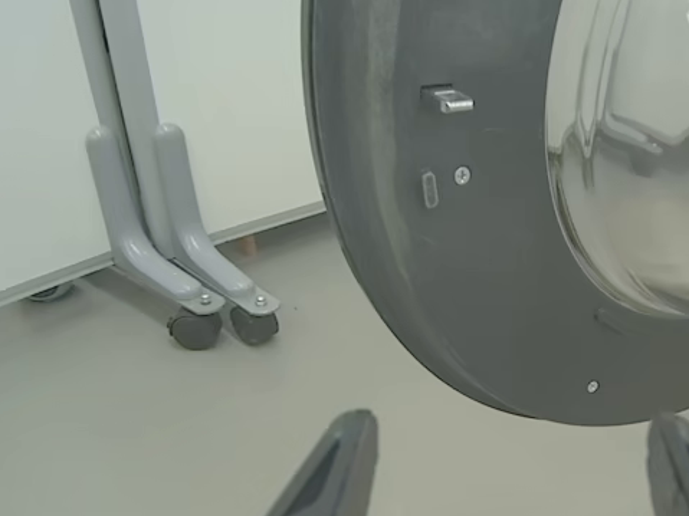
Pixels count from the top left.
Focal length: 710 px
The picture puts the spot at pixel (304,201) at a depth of 109.2 centimeters.
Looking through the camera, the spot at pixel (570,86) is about 26.8 centimeters away.
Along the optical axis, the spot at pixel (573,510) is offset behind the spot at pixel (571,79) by 37.2 centimeters.
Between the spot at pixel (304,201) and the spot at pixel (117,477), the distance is 48.7 centimeters.
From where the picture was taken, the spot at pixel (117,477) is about 75.3 centimeters away.
